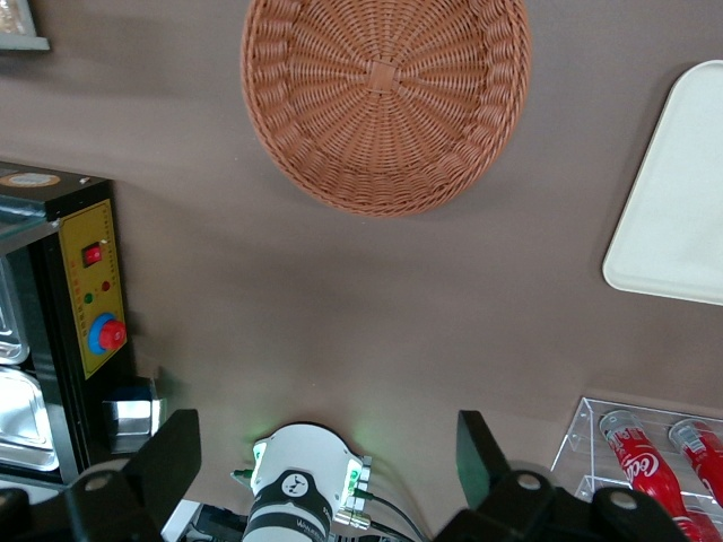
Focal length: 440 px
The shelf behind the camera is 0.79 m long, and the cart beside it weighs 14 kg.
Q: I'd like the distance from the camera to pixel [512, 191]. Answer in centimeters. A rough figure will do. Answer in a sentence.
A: Relative to the camera, pixel [512, 191] sits at a depth of 53cm.
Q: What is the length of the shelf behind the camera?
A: The shelf behind the camera is 0.79 m long.
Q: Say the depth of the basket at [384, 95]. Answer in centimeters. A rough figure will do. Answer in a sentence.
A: The basket at [384, 95] is at a depth of 49cm.
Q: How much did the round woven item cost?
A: I can't tell its price from the photo.
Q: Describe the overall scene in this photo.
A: A camera looks down on a plain grayish-brown surface with a round wicker item at the top and a white rectangular tray on the right. A black machine with a yellow control panel stands on the left, and red bottles sit in a clear container at the lower right. Part of a white robot arm and dark gripper parts show along the bottom edge.
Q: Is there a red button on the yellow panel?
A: Yes, there is.
